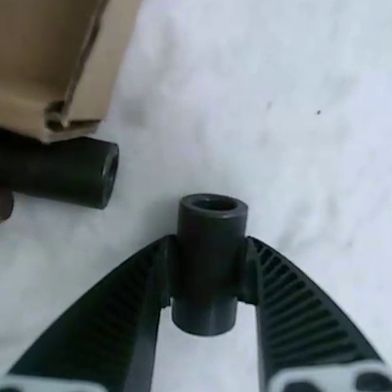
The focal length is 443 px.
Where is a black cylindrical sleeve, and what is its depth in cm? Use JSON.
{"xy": [211, 222], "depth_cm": 11.1}
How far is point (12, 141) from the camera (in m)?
0.110
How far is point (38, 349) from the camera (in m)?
0.085
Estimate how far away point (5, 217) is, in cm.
11.2
